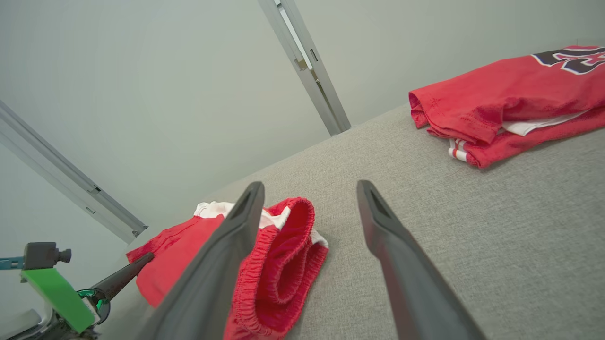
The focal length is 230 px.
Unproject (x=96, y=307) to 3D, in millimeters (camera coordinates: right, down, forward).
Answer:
(-246, 165, 265)

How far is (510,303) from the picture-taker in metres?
0.14

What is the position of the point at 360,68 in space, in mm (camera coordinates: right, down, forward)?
(162, -282, 652)

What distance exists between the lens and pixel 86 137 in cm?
83.2

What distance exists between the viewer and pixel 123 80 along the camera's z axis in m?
0.71

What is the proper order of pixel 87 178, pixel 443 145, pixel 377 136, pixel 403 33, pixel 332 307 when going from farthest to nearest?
pixel 87 178 > pixel 403 33 > pixel 377 136 > pixel 443 145 > pixel 332 307

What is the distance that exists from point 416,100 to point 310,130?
0.45 m

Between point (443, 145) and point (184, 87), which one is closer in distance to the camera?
point (443, 145)

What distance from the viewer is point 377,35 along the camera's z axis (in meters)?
0.60

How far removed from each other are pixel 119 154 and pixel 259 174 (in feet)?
2.34

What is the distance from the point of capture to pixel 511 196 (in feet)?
0.62

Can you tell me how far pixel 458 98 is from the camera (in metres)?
0.29

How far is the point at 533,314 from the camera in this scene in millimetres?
132

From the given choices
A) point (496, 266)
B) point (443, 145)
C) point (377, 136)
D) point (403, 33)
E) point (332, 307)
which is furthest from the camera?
point (403, 33)

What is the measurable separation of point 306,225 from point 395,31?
23.89 inches

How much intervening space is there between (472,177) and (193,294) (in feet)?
0.81

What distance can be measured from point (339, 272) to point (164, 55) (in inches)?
29.92

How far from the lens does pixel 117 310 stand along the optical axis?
36.7cm

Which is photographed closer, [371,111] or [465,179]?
[465,179]

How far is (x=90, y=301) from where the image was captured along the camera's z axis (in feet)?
0.86

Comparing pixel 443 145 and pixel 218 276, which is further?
pixel 443 145

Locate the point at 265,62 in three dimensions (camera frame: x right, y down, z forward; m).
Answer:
(-0.106, -0.304, 0.664)

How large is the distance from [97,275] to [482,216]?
1.14 m
